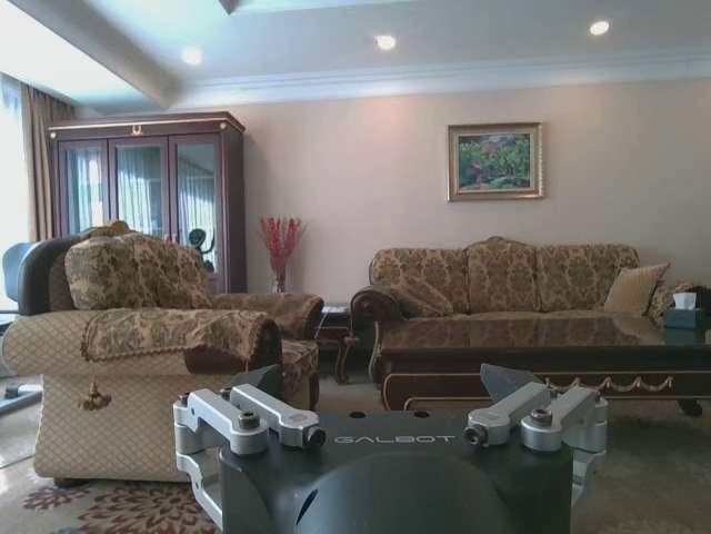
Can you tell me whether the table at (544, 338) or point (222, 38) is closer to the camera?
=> The table at (544, 338).
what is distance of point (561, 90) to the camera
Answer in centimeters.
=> 363.5 cm.
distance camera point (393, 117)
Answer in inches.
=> 148.1 in.
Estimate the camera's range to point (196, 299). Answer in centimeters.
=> 205.4 cm.
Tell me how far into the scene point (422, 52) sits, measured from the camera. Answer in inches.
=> 137.6 in.
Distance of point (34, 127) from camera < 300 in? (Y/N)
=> Y.
